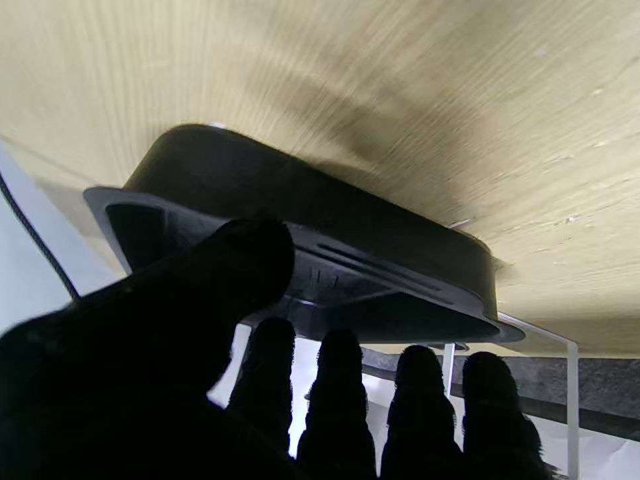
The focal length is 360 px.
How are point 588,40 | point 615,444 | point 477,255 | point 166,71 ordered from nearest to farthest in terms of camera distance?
point 588,40 → point 166,71 → point 477,255 → point 615,444

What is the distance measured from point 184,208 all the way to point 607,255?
24.7 cm

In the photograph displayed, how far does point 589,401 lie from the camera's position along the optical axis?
46.2 cm

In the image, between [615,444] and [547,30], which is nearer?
[547,30]

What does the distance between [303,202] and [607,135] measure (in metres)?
0.13

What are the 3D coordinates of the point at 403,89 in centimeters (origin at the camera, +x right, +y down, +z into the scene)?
(3.2, -5.9, 14.5)

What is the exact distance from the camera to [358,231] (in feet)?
0.63

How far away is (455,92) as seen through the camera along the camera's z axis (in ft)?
0.46

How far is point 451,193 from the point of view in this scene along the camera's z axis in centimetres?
20.2

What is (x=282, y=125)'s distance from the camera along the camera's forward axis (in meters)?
0.18

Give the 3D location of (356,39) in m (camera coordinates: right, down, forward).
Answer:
(0.013, -0.071, 0.129)

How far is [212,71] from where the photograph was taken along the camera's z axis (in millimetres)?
157

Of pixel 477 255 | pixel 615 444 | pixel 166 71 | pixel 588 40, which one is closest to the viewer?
pixel 588 40

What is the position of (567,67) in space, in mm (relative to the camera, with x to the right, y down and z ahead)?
(81, -57, 122)

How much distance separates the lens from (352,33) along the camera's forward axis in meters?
0.13

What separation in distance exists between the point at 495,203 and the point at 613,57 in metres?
0.10

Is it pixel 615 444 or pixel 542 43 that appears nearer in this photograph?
pixel 542 43

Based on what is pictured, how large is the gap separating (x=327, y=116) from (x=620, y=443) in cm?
50.3

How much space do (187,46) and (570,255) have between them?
0.824 feet

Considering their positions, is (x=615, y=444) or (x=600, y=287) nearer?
(x=600, y=287)

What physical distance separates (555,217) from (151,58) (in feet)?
0.72

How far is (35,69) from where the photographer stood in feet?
0.60

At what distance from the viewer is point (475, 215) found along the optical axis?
8.62 inches
